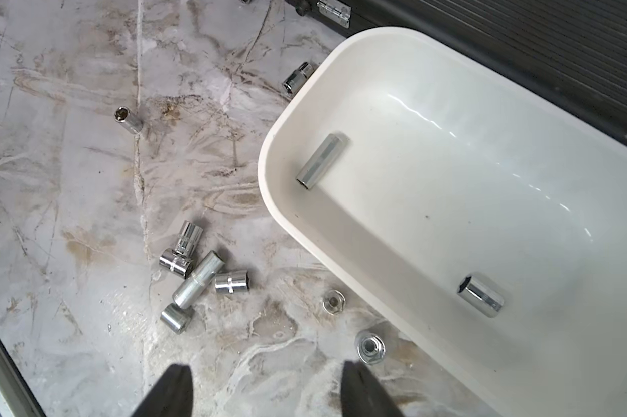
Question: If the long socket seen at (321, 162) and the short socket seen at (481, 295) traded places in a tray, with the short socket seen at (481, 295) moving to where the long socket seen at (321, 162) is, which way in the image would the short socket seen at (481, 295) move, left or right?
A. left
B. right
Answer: A

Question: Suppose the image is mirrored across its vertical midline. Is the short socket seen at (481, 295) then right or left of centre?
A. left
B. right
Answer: A

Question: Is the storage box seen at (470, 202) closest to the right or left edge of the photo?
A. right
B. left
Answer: A

